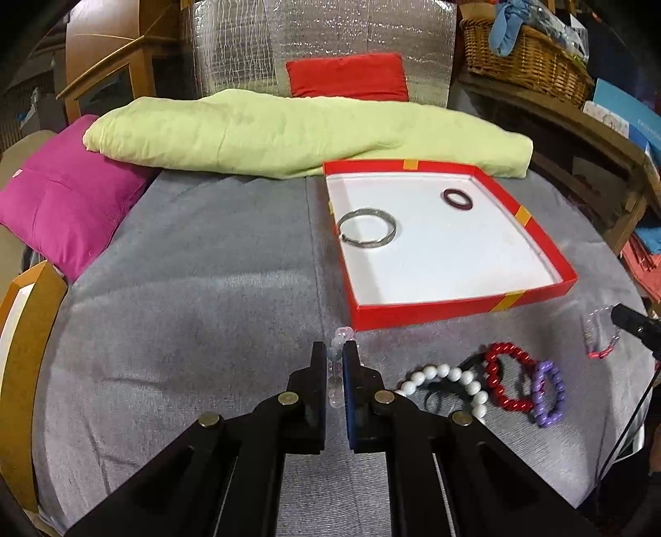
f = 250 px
Could you tell me how far apart the red tray near 434,312 and the red cushion near 347,77 really are? A rough figure will do.
Approx. 86 cm
Could you tell me how far apart the light green folded blanket near 289,136 and the spot at pixel 433,174 really are? A rough figure will do.
Approx. 24 cm
Could you tell me how far apart the spot at pixel 172,341 and the spot at pixel 185,300 really are? A rough figure will do.
Approx. 4 cm
Could you tell me how far apart the spot at pixel 203,194 and the spot at pixel 278,277 really are? A rough figure will do.
Approx. 23 cm
Could you tell me how far apart the spot at pixel 245,205 and the spot at pixel 500,353 really are? A rough figure will do.
Approx. 34 cm
What's the range from the camera to the light green folded blanket near 289,136? A rough figure will do.
Approx. 34 cm
What distance separates the spot at pixel 203,194 from the camera? A rough figure will do.
Approx. 34 cm
